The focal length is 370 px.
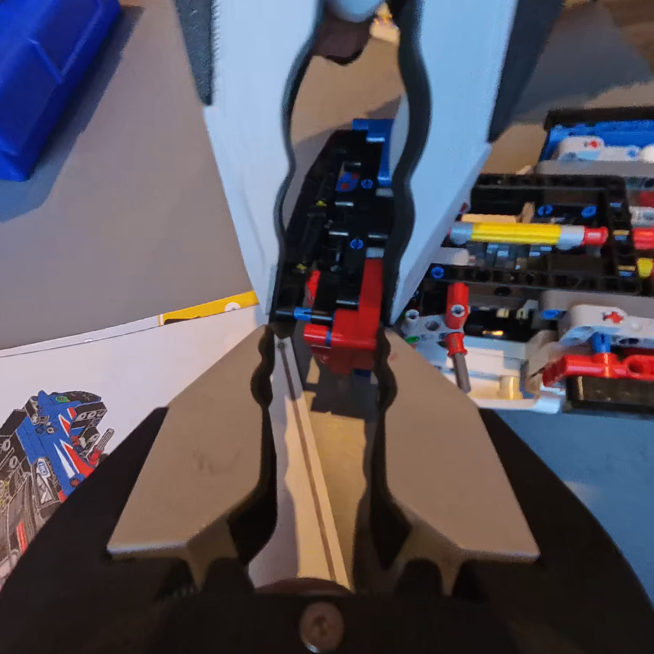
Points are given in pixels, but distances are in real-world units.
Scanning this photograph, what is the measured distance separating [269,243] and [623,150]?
0.152 m

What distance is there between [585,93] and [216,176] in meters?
0.258

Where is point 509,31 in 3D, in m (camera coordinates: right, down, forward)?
(0.047, -0.075, 0.105)

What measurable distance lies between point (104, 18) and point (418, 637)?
409 millimetres

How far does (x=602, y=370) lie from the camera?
0.122 meters

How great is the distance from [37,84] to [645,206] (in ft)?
1.040

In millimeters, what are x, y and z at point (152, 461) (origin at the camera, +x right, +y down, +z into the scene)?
(-37, 29, 76)

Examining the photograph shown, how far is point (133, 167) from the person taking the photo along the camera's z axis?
250 millimetres

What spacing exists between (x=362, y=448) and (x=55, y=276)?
19.3cm

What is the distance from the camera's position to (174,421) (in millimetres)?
86

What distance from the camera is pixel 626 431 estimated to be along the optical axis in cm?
17.1

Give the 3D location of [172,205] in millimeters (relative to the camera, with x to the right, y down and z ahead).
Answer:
(-94, -71, 236)

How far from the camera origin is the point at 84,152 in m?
0.256

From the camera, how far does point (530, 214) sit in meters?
0.160

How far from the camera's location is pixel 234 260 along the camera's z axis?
0.713ft

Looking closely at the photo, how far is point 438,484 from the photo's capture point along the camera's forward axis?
0.232 feet

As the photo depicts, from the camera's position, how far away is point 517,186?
158 mm
